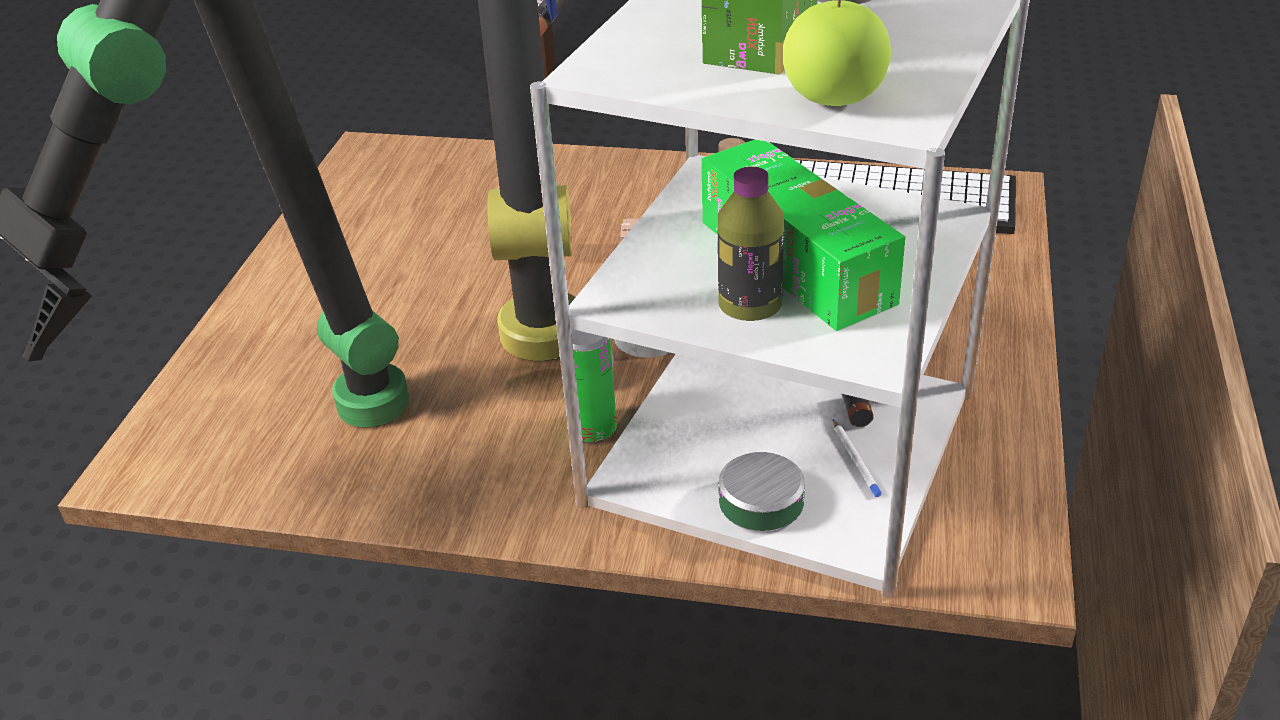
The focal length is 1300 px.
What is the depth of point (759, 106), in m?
0.999
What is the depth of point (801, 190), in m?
1.193
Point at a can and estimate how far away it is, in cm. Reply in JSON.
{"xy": [761, 491], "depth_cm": 127.0}
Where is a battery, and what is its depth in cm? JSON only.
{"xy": [858, 410], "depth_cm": 137.3}
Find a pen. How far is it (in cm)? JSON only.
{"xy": [857, 460], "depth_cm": 133.7}
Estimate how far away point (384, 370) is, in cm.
143.7
